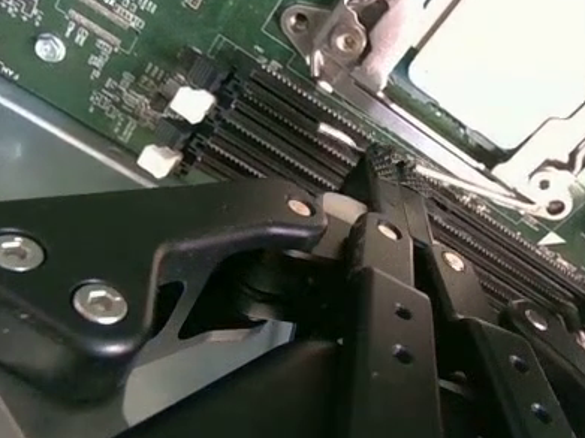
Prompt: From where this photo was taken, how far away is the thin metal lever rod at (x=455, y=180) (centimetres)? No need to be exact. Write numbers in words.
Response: seventeen centimetres

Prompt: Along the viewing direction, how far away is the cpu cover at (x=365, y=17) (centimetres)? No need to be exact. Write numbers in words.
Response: fifteen centimetres

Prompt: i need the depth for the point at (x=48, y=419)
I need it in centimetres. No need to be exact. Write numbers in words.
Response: seven centimetres

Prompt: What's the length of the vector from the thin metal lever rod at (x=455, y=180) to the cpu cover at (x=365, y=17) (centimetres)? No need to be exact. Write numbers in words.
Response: six centimetres

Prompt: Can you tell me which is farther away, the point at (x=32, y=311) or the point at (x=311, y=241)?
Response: the point at (x=311, y=241)

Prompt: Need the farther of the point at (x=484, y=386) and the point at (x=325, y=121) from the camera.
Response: the point at (x=325, y=121)

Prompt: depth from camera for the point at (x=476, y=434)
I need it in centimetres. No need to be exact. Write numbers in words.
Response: eight centimetres

